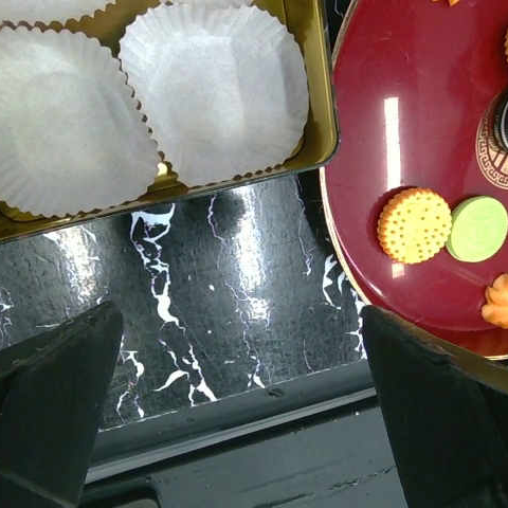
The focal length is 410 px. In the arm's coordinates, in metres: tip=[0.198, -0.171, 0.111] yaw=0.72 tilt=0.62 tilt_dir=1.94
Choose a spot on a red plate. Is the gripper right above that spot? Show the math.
Red plate: at (422, 71)
Going straight down, the gripper lands at: (204, 242)
Gap right in the image: about 0.129 m
Gap up in the image: about 0.098 m
Image right, in the arm's axes = (cos(yaw), sin(yaw)) = (cos(0.72), sin(0.72)) = (0.752, 0.659)
Image up, in the arm's axes = (-sin(yaw), cos(yaw)) = (-0.659, 0.752)
Move = gap right * image right + gap up * image up = 0.129 * (0.752, 0.659) + 0.098 * (-0.659, 0.752) = (0.032, 0.159) m
Target = tip + move = (0.198, -0.171) + (0.032, 0.159) = (0.230, -0.012) m
Distance to move = sqrt(0.032^2 + 0.159^2) = 0.162 m
Lined up (within 0.02 m)? 0.162 >= 0.02, so no
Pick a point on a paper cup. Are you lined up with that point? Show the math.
Paper cup: at (43, 122)
Going straight down, the gripper lands at: (204, 242)
Gap right in the image: about -0.080 m
Gap up in the image: about 0.067 m
Image right, in the arm's axes = (cos(yaw), sin(yaw)) = (cos(0.72), sin(0.72)) = (0.752, 0.659)
Image up, in the arm's axes = (-sin(yaw), cos(yaw)) = (-0.659, 0.752)
Move = gap right * image right + gap up * image up = -0.080 * (0.752, 0.659) + 0.067 * (-0.659, 0.752) = (-0.104, -0.002) m
Target = tip + move = (0.198, -0.171) + (-0.104, -0.002) = (0.094, -0.173) m
Distance to move = sqrt((-0.104)^2 + (-0.002)^2) = 0.104 m
Lined up (within 0.02 m)? 0.104 >= 0.02, so no
